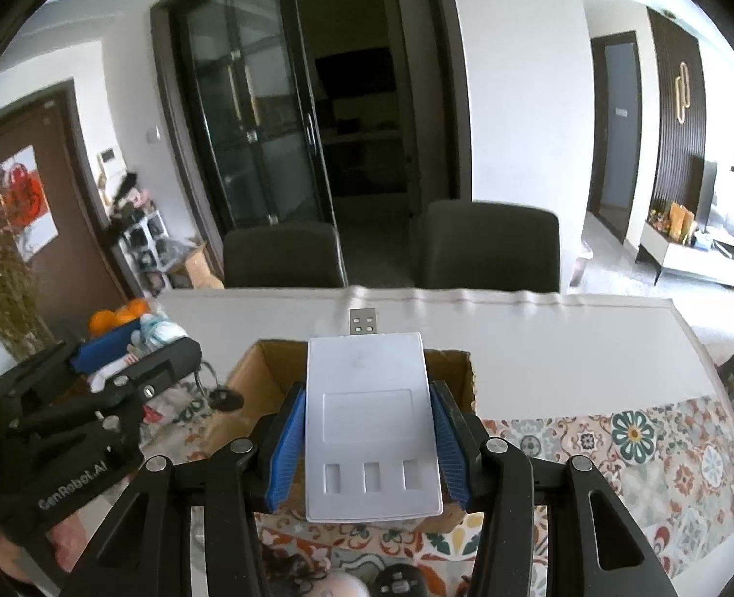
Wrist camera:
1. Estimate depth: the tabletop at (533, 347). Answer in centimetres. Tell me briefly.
The tabletop at (533, 347) has a depth from the camera of 44.9 cm.
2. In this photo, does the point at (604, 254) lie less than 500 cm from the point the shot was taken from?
Yes.
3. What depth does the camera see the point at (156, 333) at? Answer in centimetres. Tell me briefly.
Looking through the camera, the point at (156, 333) is about 12.2 cm away.
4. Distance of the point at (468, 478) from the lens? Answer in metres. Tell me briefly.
The depth of the point at (468, 478) is 0.063 m.
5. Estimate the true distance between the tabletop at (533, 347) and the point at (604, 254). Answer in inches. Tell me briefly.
Between the tabletop at (533, 347) and the point at (604, 254), the distance is 95.6 in.
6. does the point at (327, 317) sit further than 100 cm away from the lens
No.
